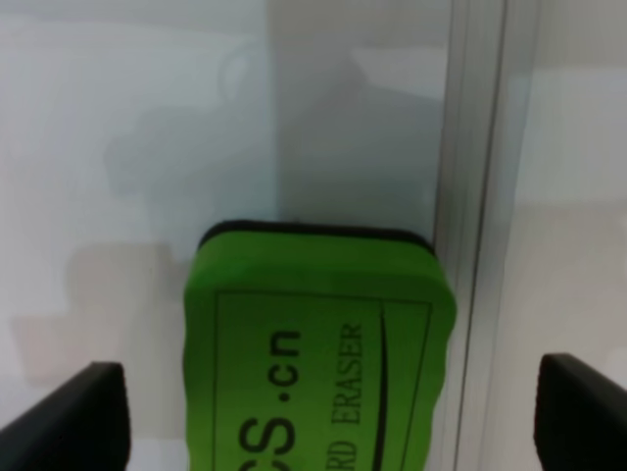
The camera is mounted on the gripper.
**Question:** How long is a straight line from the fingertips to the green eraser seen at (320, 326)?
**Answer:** My estimate: 1.4 centimeters.

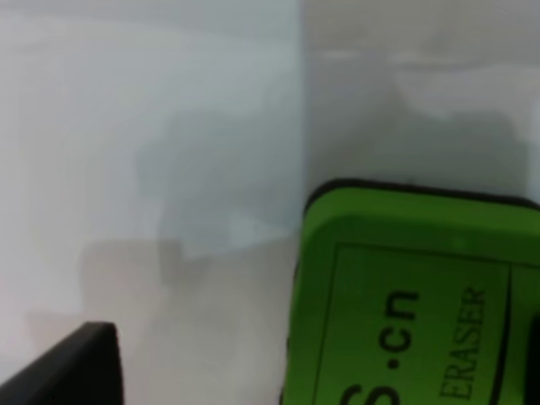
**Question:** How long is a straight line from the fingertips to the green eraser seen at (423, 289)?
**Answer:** My estimate: 2.4 centimeters.

